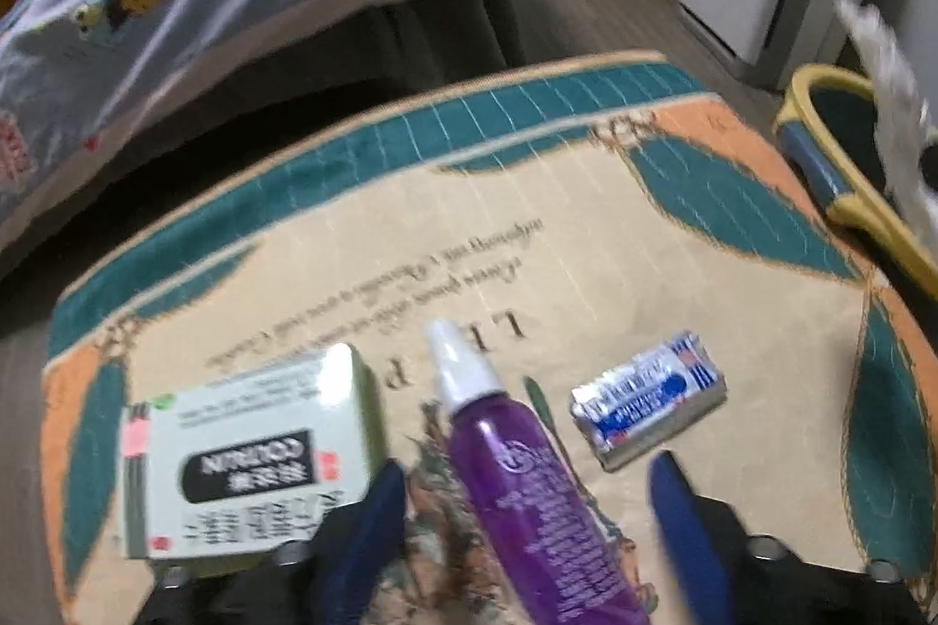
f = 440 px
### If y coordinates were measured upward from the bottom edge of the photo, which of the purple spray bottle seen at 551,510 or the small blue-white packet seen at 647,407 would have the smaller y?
the purple spray bottle

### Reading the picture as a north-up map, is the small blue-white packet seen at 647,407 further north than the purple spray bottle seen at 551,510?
yes

